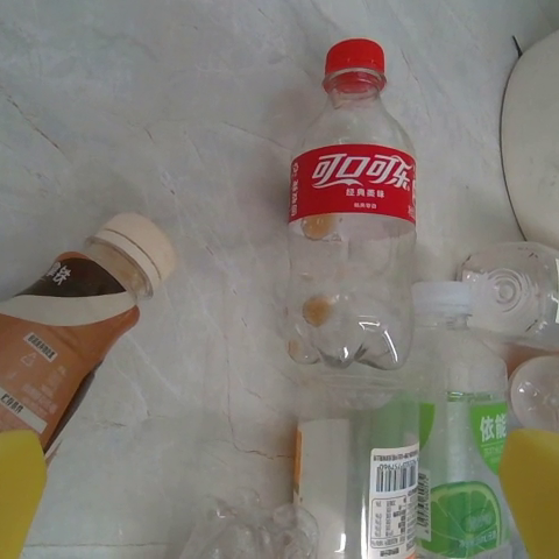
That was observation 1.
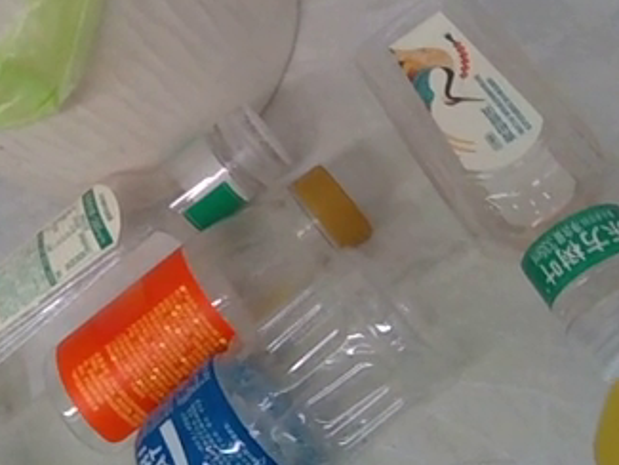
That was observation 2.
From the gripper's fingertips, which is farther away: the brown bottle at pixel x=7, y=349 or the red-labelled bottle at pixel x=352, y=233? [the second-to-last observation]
red-labelled bottle

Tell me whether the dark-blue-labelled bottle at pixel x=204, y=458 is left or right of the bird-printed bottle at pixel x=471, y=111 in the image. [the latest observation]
left

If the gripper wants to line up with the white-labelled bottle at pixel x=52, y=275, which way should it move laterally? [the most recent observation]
left

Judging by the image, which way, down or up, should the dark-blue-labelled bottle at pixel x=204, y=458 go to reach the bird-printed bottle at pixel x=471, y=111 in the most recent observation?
up

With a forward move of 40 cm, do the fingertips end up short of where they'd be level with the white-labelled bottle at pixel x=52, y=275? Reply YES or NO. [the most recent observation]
NO

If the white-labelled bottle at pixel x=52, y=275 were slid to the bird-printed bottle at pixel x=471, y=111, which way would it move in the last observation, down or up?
up

